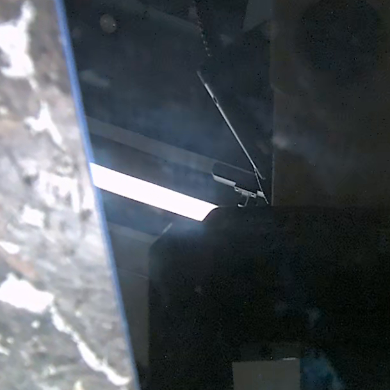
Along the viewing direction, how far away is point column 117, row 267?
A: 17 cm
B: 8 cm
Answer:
B
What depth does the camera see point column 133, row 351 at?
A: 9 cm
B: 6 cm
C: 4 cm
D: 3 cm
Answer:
A
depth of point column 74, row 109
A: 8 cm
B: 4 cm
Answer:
A
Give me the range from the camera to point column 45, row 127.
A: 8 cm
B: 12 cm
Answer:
A
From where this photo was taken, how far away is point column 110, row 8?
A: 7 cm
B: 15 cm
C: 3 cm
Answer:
A
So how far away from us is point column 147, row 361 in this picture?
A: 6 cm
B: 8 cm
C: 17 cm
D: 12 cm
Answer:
B
